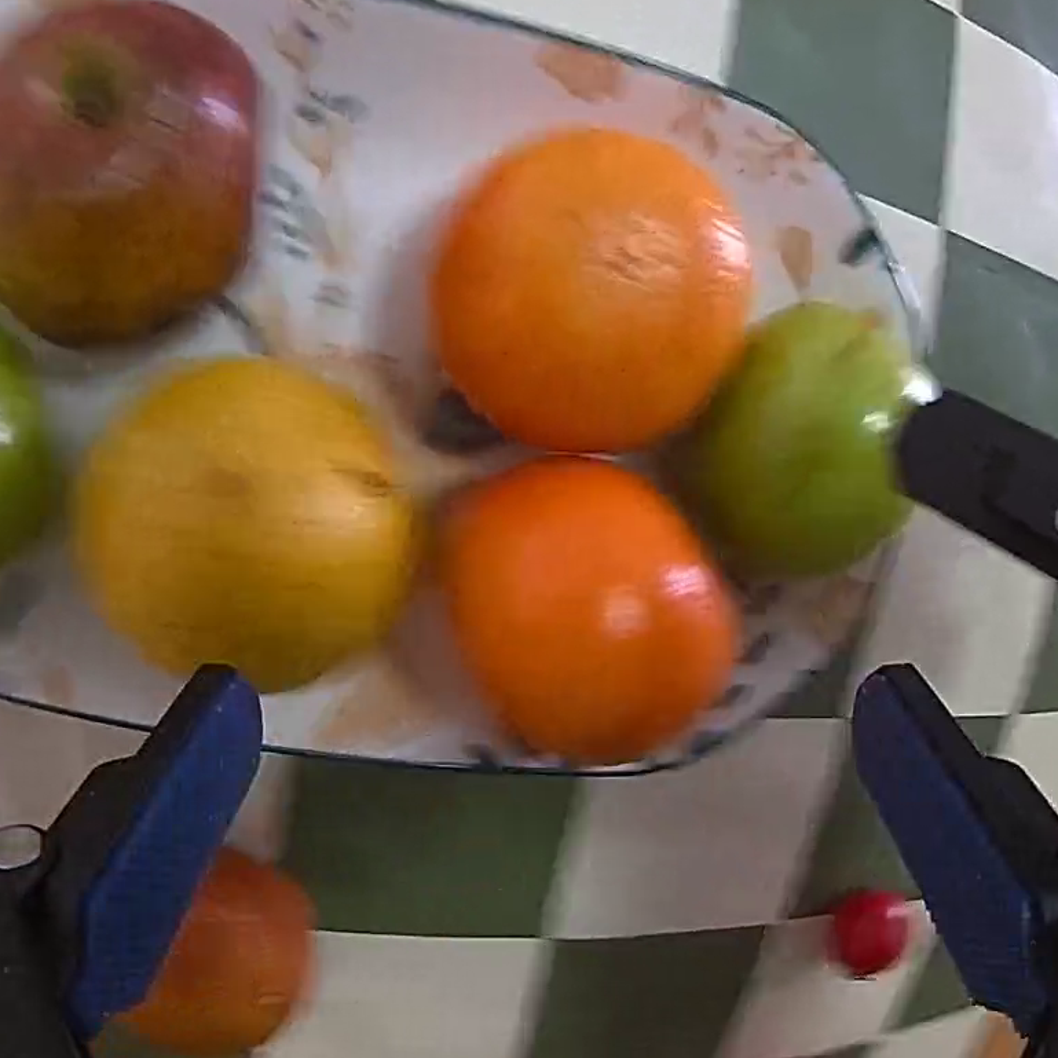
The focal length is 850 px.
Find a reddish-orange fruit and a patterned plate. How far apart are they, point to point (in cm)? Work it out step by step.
Reddish-orange fruit: pixel (596, 263), depth ≈ 14.5 cm
Patterned plate: pixel (390, 96), depth ≈ 17.3 cm
Gap in the image plane ≈ 6.2 cm
Depth gap = 17.3 - 14.5 = 2.8 cm
Straight-line distance = √(gap in the image plane² + depth gap²) = √(6.2² + 2.8²) = 6.8 cm
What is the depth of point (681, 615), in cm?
15.0
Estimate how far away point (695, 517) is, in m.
0.185
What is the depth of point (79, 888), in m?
0.068
